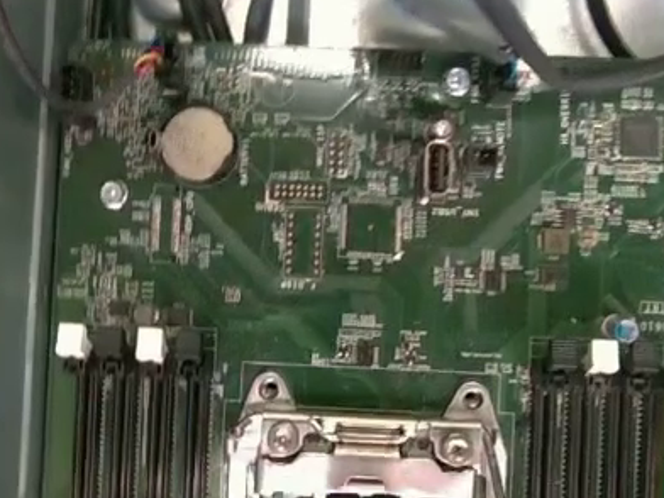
Prompt: Compute the depth of the green circuit board at [298, 282] in camera coordinates.
Response: 187 millimetres

Prompt: distance from camera to the surface at [44, 317]?
Response: 185 millimetres

Prompt: Give me the depth of the surface at [573, 278].
Response: 186 millimetres

